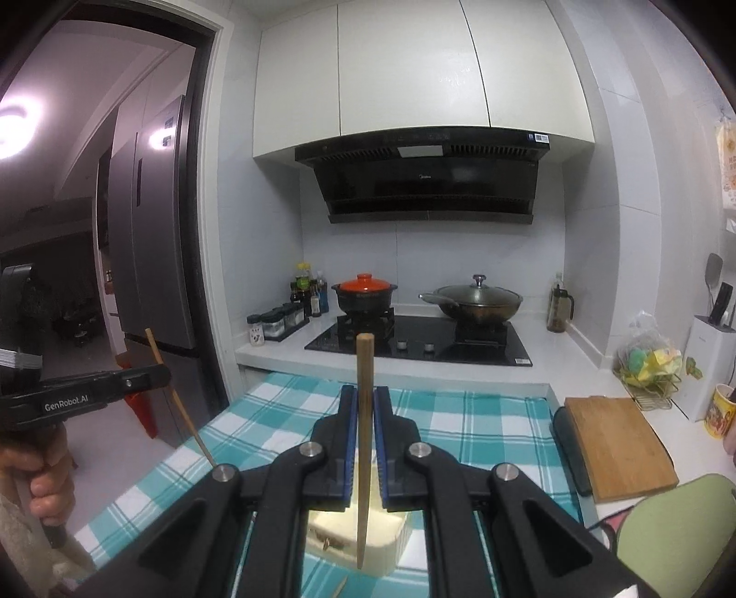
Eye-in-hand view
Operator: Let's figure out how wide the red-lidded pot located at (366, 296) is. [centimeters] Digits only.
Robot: 20.3
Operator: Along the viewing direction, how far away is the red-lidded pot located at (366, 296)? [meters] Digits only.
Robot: 0.987
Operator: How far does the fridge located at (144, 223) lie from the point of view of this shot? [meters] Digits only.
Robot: 0.893
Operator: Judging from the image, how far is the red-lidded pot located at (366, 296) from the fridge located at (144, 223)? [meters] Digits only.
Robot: 1.013
